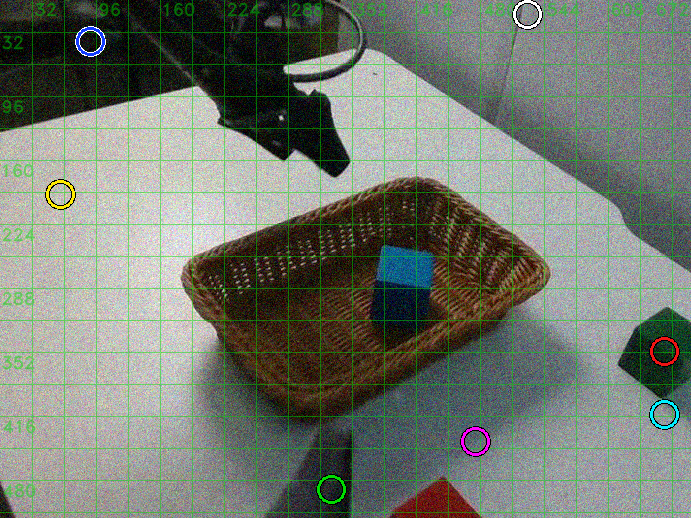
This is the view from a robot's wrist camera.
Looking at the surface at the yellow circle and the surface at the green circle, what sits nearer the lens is the surface at the green circle.
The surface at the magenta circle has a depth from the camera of fifty-seven centimetres.
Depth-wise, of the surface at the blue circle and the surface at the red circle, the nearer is the surface at the red circle.
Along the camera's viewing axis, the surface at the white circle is ninety-four centimetres out.
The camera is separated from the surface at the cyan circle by sixty-one centimetres.
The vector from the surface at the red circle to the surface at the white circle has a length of fifty-two centimetres.
